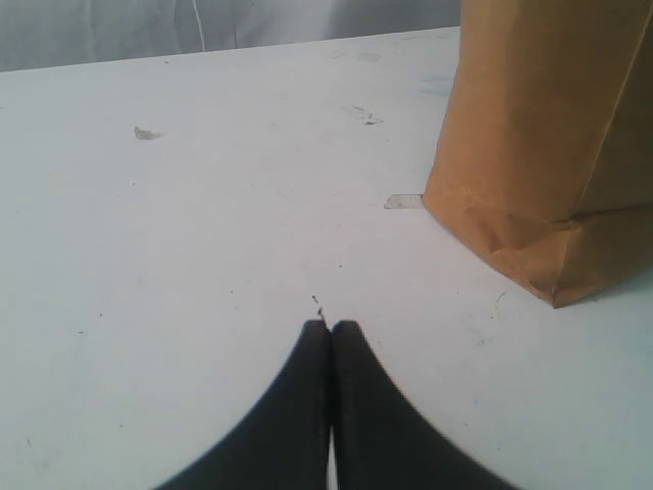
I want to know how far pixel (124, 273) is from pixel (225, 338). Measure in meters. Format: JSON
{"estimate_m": 0.096}
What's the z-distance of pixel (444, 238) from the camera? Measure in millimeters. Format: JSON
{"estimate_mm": 380}
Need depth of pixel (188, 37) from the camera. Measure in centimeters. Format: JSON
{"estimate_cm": 73.8}
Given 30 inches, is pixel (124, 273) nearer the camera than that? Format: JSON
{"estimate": true}
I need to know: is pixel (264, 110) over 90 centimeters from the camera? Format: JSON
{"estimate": false}
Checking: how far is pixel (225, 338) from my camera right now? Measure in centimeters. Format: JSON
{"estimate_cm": 30.3}
